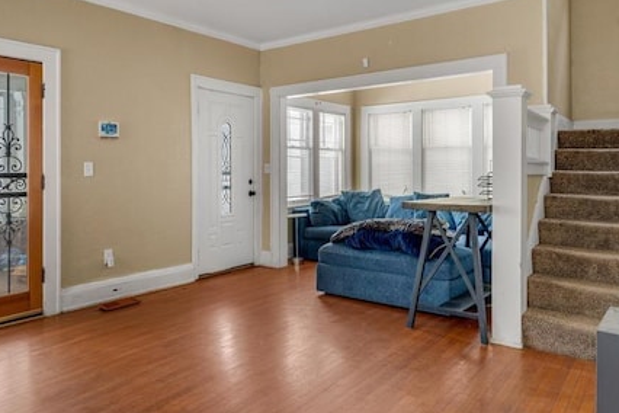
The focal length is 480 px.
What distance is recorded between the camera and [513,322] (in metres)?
3.32

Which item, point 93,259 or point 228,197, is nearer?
point 93,259

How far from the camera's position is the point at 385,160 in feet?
26.0

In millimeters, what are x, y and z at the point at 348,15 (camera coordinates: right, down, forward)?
(387, -1941, 4770)

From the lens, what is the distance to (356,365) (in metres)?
2.97

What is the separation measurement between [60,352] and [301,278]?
106 inches

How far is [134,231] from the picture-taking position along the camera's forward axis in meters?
4.58

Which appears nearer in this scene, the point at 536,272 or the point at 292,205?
the point at 536,272

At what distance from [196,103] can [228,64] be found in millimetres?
716

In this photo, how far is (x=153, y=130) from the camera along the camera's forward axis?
4675 millimetres

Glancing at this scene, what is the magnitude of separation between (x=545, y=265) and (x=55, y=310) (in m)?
3.90

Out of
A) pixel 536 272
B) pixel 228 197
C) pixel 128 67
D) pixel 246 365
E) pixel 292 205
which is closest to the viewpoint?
pixel 246 365

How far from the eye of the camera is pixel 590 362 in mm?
3059

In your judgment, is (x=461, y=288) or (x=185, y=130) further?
(x=185, y=130)

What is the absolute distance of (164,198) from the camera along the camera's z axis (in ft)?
15.8

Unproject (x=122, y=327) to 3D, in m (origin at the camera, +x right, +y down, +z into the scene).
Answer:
(-1.42, 0.92, 3.66)

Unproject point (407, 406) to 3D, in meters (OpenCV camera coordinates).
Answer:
(0.49, 1.00, 2.49)

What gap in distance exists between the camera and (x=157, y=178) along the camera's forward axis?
15.6ft

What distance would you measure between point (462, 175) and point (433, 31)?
303 cm

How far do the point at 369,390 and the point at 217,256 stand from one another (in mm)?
3197

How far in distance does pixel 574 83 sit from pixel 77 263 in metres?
5.47

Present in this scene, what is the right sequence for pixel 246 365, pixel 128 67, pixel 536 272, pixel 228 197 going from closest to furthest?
pixel 246 365, pixel 536 272, pixel 128 67, pixel 228 197

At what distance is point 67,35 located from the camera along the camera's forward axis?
156 inches
